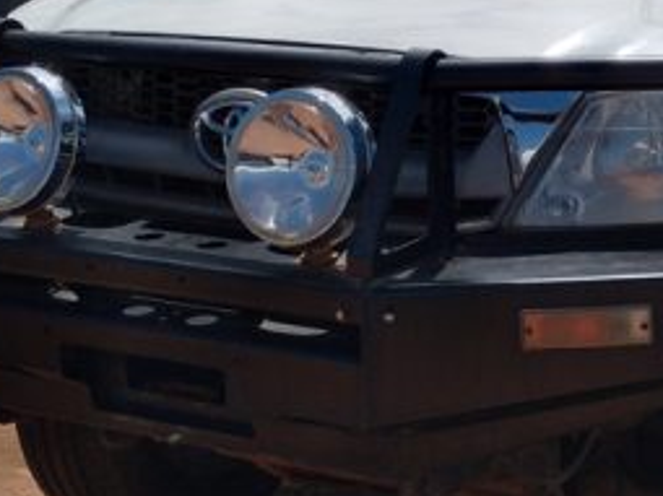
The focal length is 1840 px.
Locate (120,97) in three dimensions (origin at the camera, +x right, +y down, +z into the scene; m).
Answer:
(-0.37, -0.27, 3.35)

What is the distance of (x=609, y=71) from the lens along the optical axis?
2.72 m

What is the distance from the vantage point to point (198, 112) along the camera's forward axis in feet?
10.3

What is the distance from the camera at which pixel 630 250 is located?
9.21 feet

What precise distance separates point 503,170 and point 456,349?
325 millimetres

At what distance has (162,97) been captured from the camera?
329cm

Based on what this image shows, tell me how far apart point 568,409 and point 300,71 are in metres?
0.68

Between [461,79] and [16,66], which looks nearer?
[461,79]

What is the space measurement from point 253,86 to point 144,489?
3.99 ft

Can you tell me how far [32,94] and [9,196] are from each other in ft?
0.57

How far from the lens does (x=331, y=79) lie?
9.59 ft

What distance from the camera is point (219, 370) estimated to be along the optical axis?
296 cm

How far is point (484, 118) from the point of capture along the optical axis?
2.96 m

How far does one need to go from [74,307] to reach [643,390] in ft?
3.18

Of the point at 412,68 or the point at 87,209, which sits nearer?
the point at 412,68

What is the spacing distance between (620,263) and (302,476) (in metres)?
0.81

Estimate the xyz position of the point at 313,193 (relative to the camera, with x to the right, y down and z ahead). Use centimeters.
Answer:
(-3, -8, 283)

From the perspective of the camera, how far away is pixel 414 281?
9.07ft

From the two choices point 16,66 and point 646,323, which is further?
point 16,66

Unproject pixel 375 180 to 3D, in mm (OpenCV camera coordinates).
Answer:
(66, -101, 2768)

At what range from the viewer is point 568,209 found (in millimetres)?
2867
